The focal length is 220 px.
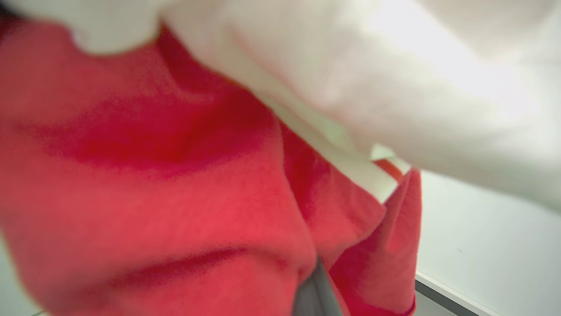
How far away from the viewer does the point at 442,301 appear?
0.566m

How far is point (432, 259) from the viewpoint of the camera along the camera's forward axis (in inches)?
22.34

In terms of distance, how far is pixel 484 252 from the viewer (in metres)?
0.472

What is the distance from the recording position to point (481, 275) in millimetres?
489

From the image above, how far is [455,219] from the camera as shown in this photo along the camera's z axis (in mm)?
483

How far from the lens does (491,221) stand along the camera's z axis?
450mm

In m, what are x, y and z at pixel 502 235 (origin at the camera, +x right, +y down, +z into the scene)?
(0.492, 0.133, 0.443)

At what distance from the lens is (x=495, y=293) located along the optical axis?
0.467 metres

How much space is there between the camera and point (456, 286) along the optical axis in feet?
1.750

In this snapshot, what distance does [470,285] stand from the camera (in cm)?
50.8

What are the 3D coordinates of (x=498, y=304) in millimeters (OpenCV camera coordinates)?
(513, 300, 461)

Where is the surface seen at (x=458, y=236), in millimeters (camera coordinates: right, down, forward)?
(436, 148, 502)
